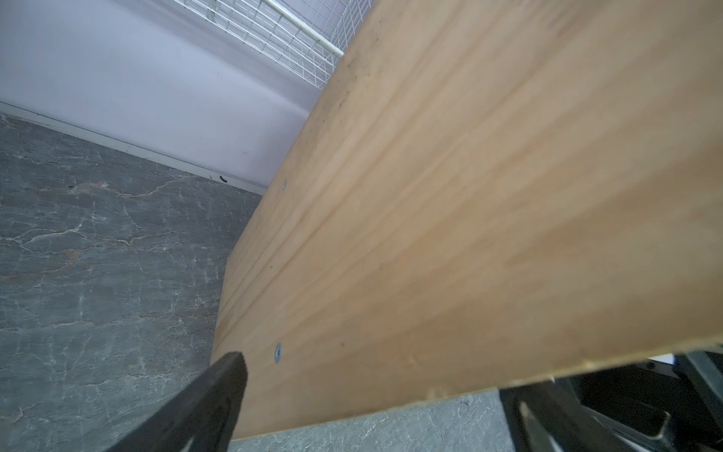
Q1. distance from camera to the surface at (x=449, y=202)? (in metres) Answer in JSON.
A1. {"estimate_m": 0.081}

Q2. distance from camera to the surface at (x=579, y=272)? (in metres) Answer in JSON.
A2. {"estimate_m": 0.053}

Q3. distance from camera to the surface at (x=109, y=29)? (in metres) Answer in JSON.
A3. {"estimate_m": 0.283}

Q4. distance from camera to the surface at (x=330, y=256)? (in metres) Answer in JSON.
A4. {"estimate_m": 0.132}

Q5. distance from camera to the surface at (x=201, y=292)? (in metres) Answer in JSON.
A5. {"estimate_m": 0.328}

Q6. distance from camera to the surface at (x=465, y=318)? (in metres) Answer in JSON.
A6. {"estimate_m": 0.071}

